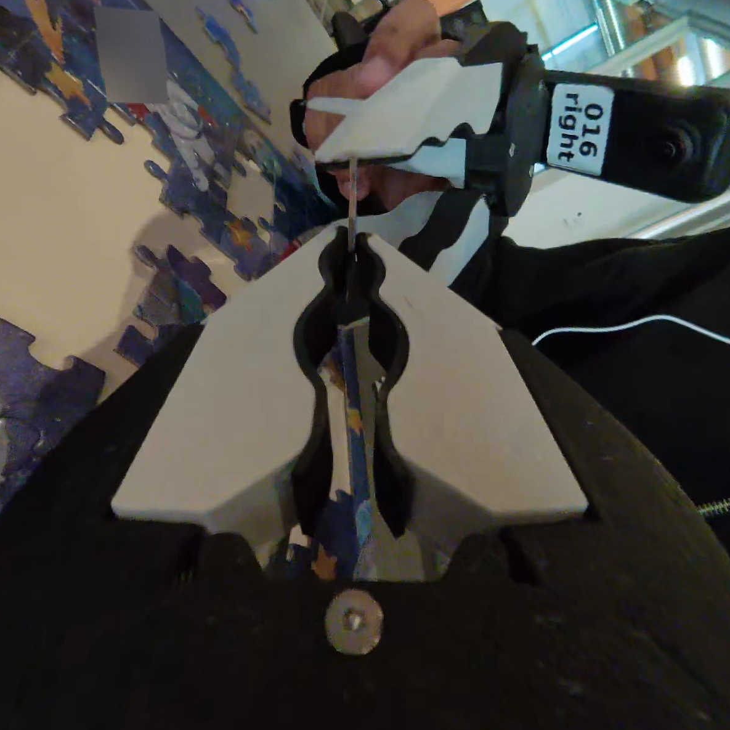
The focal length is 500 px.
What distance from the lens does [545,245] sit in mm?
3269

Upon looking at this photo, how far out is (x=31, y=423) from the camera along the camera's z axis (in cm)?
11.9

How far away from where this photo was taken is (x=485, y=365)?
0.09 metres

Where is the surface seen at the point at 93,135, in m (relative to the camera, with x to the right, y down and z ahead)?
(-0.097, -0.083, 0.166)

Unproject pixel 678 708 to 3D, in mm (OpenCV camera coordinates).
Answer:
(28, 30, 51)

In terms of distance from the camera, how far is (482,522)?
6.9 centimetres

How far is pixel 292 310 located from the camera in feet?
0.33

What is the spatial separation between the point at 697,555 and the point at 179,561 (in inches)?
2.45

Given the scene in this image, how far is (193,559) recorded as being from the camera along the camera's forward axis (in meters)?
0.07

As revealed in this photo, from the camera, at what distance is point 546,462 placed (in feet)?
0.24

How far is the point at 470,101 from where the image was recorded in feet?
0.52

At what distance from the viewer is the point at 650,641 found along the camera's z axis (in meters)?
0.06

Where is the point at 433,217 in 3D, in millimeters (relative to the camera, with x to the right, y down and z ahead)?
(28, -61, 193)
